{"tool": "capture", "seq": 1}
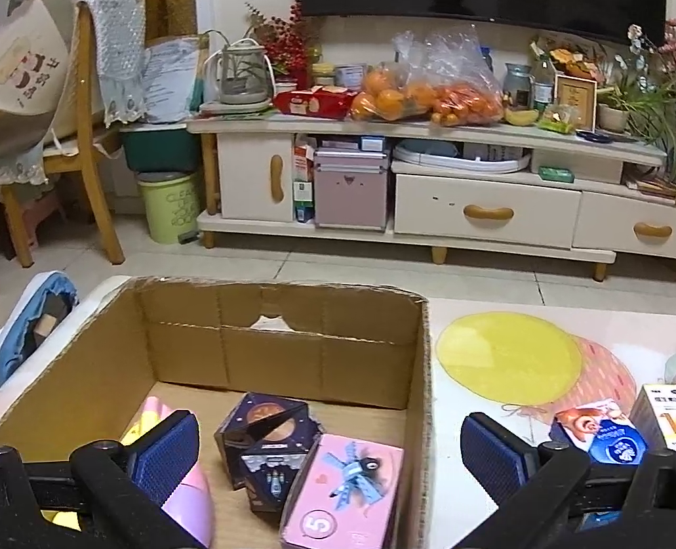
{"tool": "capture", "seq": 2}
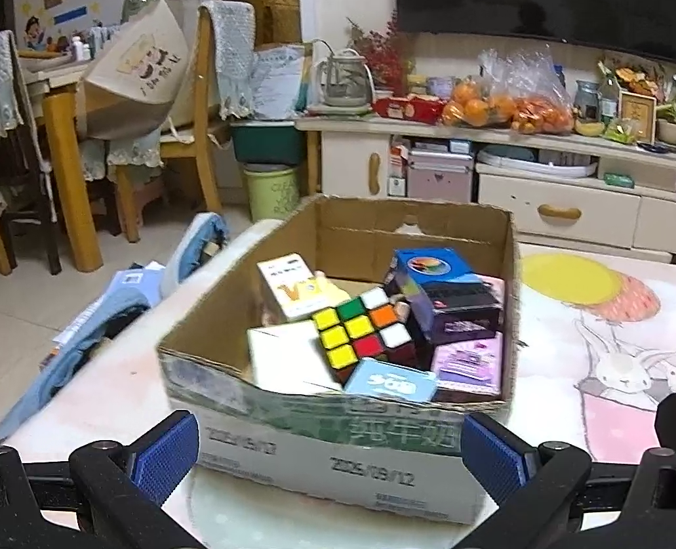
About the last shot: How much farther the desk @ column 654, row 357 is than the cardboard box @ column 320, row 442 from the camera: 0.16 meters.
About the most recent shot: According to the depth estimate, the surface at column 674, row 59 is 1.30 meters from the camera.
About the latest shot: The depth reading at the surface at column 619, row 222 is 1.36 meters.
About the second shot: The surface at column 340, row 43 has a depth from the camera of 1.68 meters.
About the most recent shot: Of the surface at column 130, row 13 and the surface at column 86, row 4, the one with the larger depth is the surface at column 86, row 4.
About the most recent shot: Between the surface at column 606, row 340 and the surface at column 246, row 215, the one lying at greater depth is the surface at column 246, row 215.
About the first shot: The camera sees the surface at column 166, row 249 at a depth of 1.54 meters.
